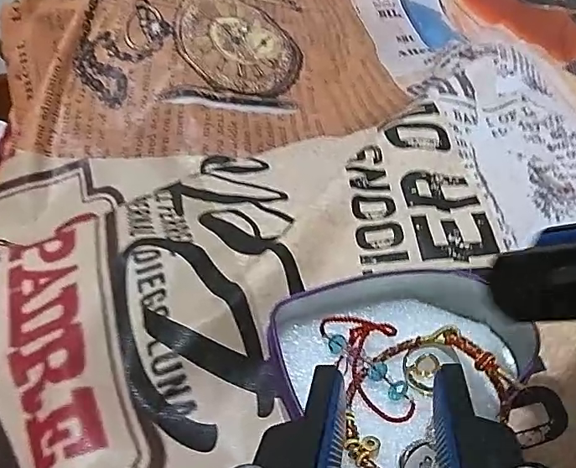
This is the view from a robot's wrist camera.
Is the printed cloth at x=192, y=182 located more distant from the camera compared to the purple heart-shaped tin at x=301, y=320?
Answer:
Yes
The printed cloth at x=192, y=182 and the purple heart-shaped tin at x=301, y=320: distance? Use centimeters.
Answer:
15.6 centimeters
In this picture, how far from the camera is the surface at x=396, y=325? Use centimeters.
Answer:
19.2 centimeters
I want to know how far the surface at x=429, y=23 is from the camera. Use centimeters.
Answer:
58.0 centimeters
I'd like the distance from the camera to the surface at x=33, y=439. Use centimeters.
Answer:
17.1 centimeters
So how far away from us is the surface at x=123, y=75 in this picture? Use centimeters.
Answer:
40.6 centimeters
